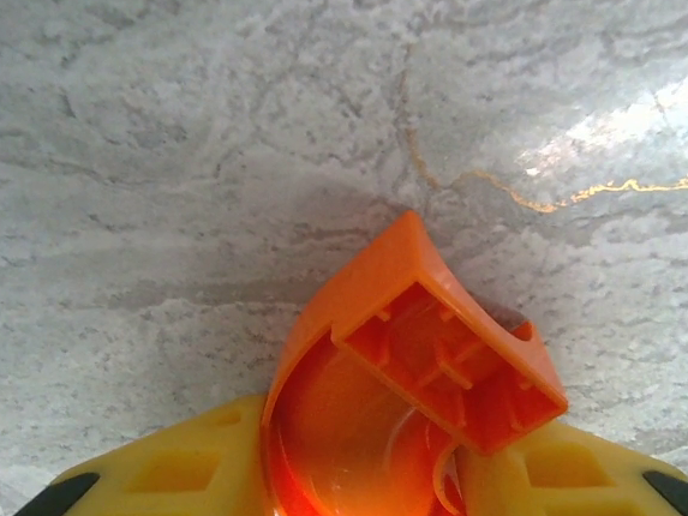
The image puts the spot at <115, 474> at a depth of 7 centimetres.
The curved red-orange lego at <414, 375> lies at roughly 7 centimetres from the camera.
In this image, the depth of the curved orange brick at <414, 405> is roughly 7 centimetres.
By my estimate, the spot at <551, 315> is 8 centimetres from the camera.
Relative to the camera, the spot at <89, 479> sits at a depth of 6 centimetres.
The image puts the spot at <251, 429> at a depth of 8 centimetres.
